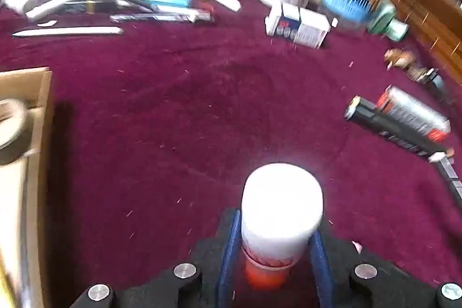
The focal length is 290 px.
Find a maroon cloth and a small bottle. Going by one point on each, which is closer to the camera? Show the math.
Maroon cloth: pixel (193, 117), depth ≈ 23.9 cm
Small bottle: pixel (281, 207), depth ≈ 9.8 cm
Comparison: 9.8 < 23.9
Closer: small bottle
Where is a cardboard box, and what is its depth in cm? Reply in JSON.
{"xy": [43, 98], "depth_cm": 15.6}
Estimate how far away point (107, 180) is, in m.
0.178
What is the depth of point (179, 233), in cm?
17.4
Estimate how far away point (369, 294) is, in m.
0.068
